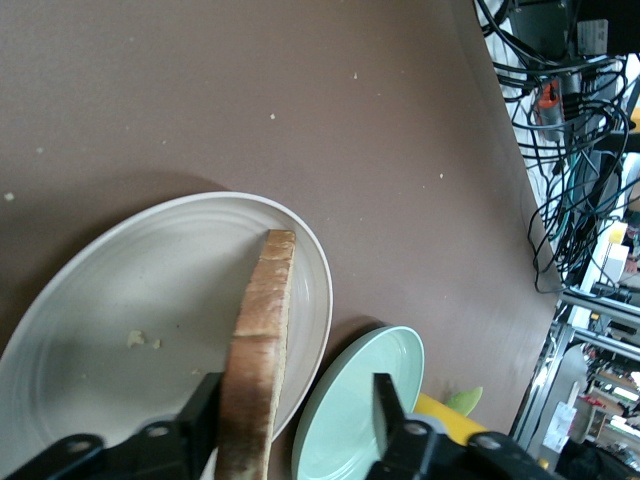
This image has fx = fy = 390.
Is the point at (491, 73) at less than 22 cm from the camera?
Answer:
No.
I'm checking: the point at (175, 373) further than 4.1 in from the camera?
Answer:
Yes.
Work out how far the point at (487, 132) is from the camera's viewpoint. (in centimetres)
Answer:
48.4 cm.
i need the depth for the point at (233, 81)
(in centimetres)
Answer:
21.9 cm.
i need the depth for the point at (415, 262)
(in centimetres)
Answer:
43.5 cm.
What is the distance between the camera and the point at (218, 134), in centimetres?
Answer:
22.1 cm.
